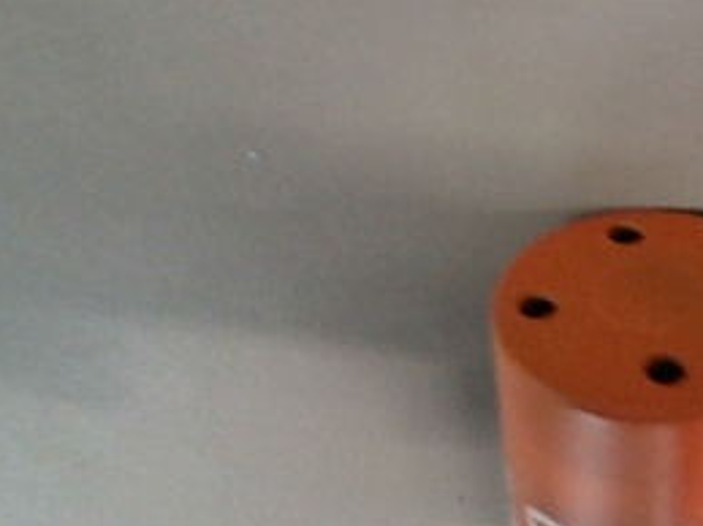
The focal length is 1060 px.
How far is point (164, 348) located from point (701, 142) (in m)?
0.105

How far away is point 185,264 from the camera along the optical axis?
187mm

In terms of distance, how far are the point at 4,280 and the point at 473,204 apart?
8.6 centimetres

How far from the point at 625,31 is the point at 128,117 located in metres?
0.077

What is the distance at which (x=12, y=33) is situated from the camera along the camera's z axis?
0.531 ft

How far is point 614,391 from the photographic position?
0.136 meters

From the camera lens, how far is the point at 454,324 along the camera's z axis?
186mm

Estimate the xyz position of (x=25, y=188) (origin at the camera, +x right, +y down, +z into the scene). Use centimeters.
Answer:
(-5.3, -1.3, 18.1)

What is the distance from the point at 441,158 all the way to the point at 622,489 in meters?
0.057

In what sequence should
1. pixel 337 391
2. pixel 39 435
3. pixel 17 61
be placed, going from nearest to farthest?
pixel 17 61
pixel 337 391
pixel 39 435

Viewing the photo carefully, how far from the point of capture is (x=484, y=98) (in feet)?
0.510

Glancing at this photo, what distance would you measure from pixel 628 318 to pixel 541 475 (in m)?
0.026

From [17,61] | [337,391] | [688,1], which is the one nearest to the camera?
[688,1]

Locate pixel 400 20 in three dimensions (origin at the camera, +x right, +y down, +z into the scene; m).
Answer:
(0.007, -0.035, 0.149)

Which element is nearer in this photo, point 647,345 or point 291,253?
point 647,345

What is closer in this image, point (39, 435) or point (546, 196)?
point (546, 196)

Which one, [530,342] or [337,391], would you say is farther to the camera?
[337,391]

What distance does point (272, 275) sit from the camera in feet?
0.609

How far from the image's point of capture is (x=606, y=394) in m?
0.136

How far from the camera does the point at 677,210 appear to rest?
0.534ft

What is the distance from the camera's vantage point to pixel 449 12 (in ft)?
0.483

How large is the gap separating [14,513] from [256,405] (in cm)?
7.0

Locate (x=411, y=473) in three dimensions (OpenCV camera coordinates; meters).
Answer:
(0.013, 0.042, 0.215)
